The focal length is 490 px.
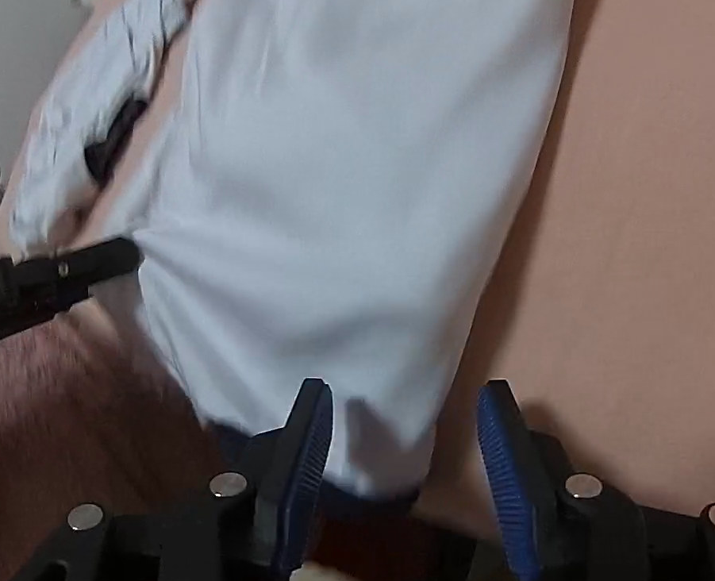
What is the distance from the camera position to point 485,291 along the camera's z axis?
147 millimetres

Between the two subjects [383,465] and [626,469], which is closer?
[626,469]

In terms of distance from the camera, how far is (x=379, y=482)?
5.16 inches

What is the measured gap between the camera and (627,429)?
0.359 ft

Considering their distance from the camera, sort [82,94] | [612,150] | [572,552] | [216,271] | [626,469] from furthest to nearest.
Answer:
[82,94] > [216,271] > [612,150] > [626,469] > [572,552]

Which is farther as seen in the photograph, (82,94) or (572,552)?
(82,94)

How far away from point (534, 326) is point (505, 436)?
0.167 feet

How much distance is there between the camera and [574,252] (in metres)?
0.132

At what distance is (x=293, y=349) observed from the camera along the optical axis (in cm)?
15.4

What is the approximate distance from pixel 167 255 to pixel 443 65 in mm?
136

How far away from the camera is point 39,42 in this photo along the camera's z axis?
148.0 cm

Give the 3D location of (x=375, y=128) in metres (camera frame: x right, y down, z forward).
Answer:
(0.006, -0.055, 0.158)

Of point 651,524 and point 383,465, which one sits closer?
point 651,524

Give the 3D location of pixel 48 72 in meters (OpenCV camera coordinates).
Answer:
(-1.301, -0.869, 1.564)

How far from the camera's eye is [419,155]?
14.8 centimetres

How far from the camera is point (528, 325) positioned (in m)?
0.135

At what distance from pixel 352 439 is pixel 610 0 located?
0.595 feet

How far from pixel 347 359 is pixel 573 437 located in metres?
0.069

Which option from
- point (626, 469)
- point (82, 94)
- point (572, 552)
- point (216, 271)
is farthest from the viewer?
point (82, 94)

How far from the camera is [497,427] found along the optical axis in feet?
0.312

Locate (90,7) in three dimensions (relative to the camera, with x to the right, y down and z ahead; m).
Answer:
(-1.113, -1.116, 1.507)

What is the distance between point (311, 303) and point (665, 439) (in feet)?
0.359

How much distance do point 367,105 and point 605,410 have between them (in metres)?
0.125
